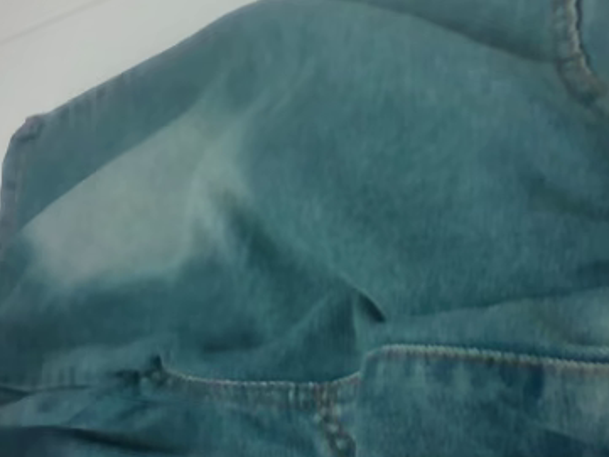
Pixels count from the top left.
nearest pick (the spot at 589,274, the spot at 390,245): The spot at 589,274
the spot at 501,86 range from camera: 32.6 cm
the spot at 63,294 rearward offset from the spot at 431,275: 17.8 cm
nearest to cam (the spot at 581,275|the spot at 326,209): The spot at 581,275
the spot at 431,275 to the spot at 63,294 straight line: 23.5 cm
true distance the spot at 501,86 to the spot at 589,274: 8.0 cm
